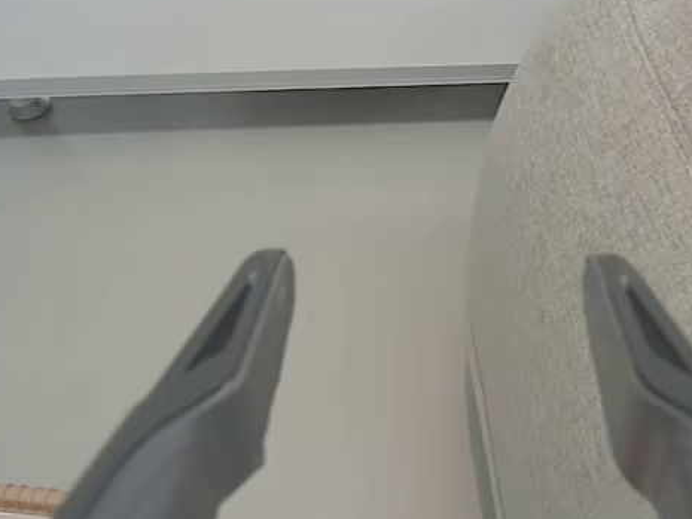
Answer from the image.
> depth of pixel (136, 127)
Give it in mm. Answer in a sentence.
The camera's distance to pixel (136, 127) comes out to 712 mm.
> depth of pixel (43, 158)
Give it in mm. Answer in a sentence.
The camera's distance to pixel (43, 158) comes out to 692 mm.
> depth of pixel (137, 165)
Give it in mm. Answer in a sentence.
The camera's distance to pixel (137, 165) comes out to 680 mm.
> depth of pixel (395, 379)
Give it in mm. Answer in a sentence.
The camera's distance to pixel (395, 379) comes out to 524 mm.
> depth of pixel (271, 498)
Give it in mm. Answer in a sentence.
The camera's distance to pixel (271, 498) comes out to 480 mm.
